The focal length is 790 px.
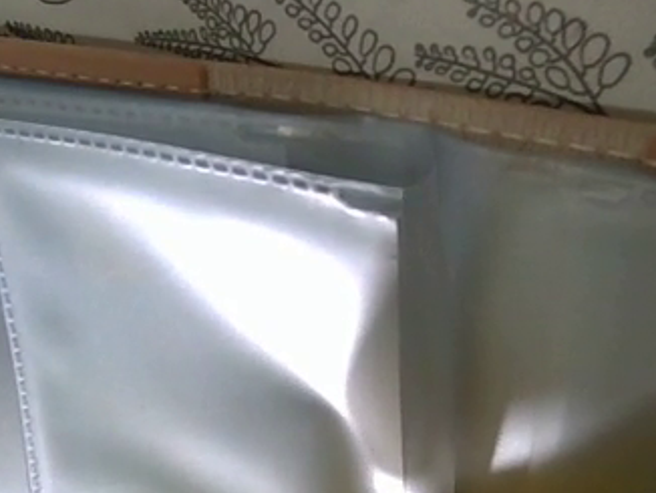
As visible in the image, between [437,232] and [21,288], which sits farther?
[21,288]

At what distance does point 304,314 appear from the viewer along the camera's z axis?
0.084 metres

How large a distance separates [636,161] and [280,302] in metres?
0.038

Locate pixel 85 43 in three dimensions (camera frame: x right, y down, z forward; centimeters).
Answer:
(-2.9, -2.4, 9.4)

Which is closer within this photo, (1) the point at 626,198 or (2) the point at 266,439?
(1) the point at 626,198

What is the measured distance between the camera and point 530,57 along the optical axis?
71mm

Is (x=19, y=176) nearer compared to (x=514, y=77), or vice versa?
(x=514, y=77)

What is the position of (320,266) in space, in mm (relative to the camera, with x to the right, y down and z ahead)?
(-1, 2, 81)

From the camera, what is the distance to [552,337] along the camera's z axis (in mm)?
74

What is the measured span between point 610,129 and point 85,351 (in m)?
0.070

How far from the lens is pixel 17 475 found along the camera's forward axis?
0.120 m

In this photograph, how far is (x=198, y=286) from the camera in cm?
9.0

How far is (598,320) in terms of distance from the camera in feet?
0.236

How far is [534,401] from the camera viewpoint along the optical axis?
0.253 feet

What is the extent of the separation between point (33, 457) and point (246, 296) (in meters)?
0.054

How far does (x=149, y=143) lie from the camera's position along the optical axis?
0.284 feet

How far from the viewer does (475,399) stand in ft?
0.263

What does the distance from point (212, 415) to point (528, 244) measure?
1.77 inches

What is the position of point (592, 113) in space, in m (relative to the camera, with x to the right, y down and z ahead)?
(0.023, -0.011, 0.070)

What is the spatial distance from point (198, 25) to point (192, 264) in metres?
0.026

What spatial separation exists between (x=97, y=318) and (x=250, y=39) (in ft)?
0.136
